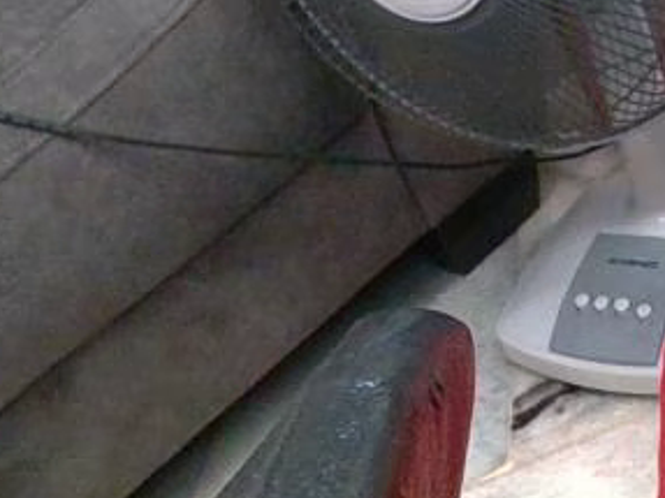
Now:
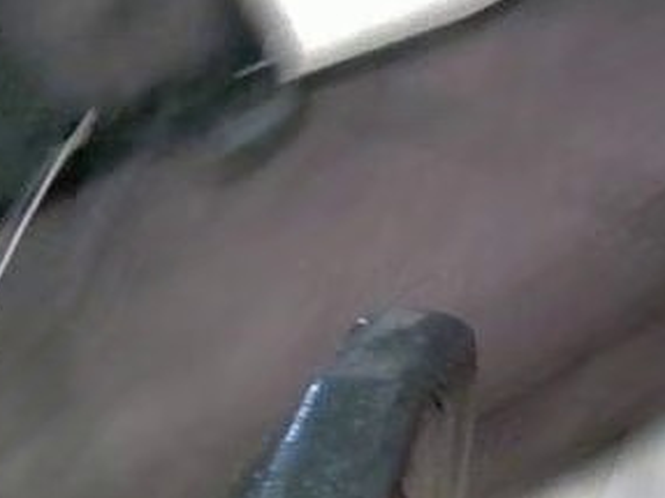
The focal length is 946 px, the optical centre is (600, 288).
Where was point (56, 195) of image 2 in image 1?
out of view
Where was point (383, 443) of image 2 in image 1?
on the gripper
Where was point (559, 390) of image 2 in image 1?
[35, 420]
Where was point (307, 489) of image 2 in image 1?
on the gripper
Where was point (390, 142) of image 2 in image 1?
out of view
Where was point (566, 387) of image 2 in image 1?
[46, 414]
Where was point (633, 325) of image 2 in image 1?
[117, 302]
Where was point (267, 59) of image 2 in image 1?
out of view
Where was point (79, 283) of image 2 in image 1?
out of view
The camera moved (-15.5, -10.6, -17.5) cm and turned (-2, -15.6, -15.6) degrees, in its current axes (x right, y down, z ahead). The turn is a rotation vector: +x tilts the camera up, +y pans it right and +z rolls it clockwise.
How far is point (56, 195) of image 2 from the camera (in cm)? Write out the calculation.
Match in image 1: out of view, so can't triangulate
Depth ≈ 83.6 cm
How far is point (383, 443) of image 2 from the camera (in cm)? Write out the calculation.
Match in image 1: it moves with the camera, so can't triangulate
Depth ≈ 6.8 cm
